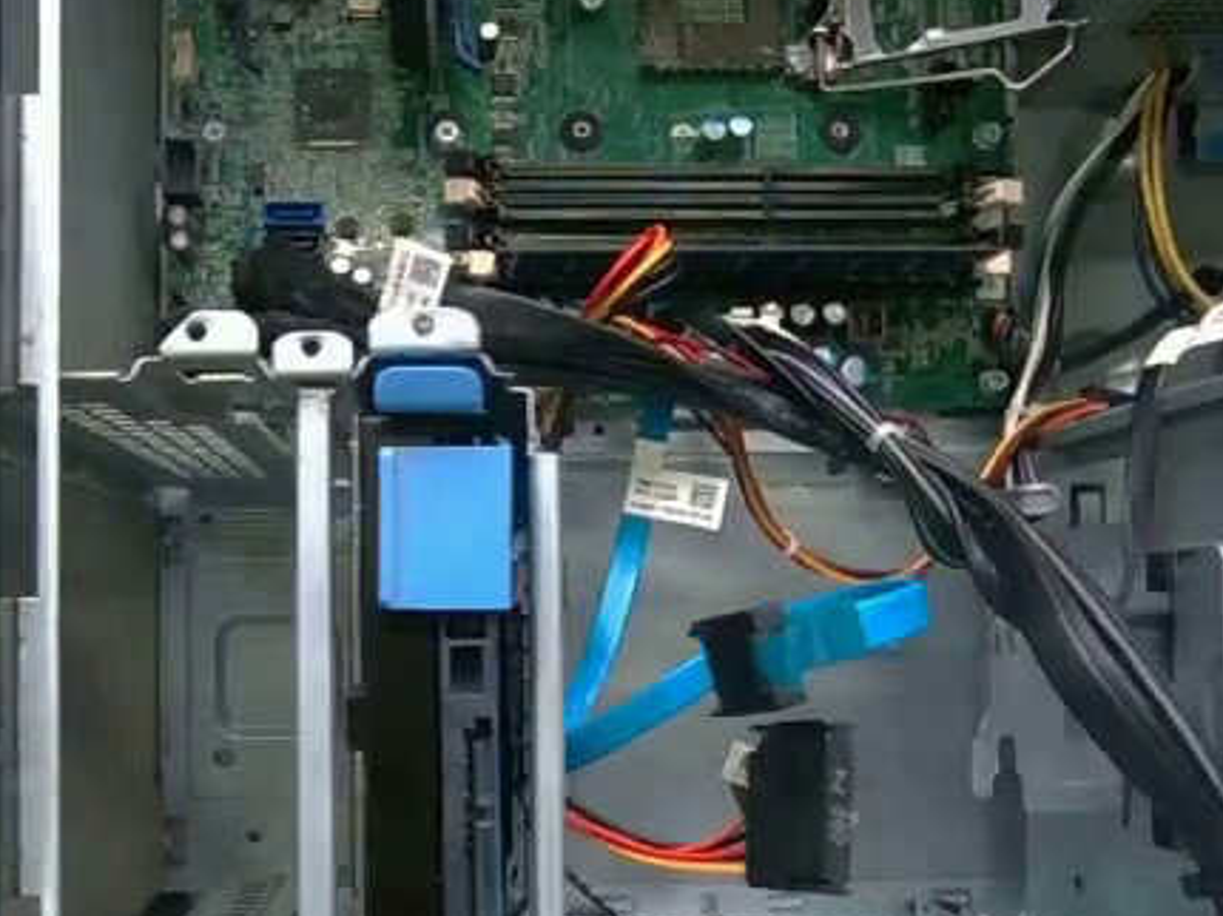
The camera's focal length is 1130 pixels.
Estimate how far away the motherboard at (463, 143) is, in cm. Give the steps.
True size ≈ 24.2 cm
Endpoints: (162, 140), (1007, 150)
Size in pixels = √((1007 − 162)² + (150 − 140)²) = 845 px
Distance = focal length × true size / size in pixels = 1130 × 24.2 / 845 = 32.4 cm
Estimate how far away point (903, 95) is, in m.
0.33
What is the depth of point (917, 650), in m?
0.34
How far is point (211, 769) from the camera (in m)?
0.33
